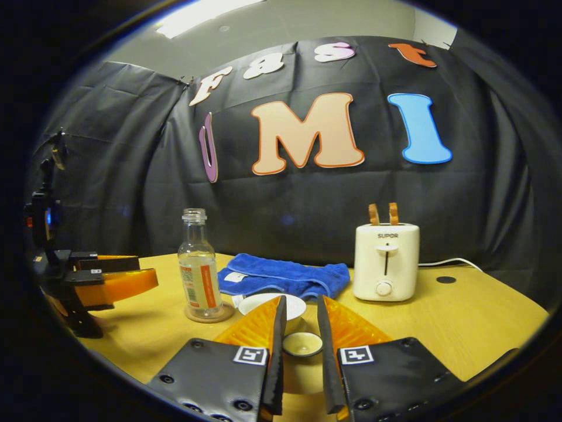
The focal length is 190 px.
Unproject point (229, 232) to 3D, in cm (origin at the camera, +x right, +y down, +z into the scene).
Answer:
(-22.0, 10.3, 76.0)

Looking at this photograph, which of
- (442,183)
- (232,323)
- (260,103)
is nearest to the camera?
(232,323)

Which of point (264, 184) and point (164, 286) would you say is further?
point (264, 184)

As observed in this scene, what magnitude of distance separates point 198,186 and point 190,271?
696 mm

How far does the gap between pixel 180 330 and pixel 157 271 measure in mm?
385

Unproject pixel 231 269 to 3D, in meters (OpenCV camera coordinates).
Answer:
(-0.144, 0.186, 0.491)

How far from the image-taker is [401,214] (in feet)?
1.48

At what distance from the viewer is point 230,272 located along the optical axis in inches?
18.58

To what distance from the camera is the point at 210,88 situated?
0.87 m

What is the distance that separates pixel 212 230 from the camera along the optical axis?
0.81 meters

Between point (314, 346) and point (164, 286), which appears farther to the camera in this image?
point (164, 286)

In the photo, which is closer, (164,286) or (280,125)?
(164,286)

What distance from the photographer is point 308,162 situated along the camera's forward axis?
0.57m

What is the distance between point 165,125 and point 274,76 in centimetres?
81.1

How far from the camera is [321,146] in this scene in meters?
0.55

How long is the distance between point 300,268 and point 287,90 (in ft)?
2.42

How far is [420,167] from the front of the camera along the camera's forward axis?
0.41m

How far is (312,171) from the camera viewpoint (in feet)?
1.87

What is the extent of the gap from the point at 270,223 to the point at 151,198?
2.533ft

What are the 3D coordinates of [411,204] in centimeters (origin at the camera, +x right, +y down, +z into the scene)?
(36.8, -2.5, 43.4)

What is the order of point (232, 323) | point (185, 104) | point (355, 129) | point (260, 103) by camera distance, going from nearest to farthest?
point (232, 323) < point (355, 129) < point (260, 103) < point (185, 104)

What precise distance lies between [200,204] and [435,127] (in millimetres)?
1006

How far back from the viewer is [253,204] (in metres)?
0.68
